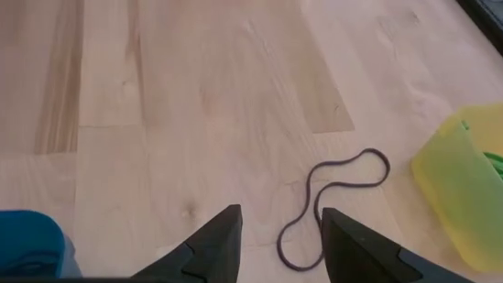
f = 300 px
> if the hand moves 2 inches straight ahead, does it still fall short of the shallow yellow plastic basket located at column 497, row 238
yes
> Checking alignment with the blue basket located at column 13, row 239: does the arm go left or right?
left
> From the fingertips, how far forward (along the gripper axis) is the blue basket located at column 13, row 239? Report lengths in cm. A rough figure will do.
2 centimetres
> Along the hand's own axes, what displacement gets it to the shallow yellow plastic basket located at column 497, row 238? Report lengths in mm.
159 millimetres to the right, 64 millimetres down, 81 millimetres forward
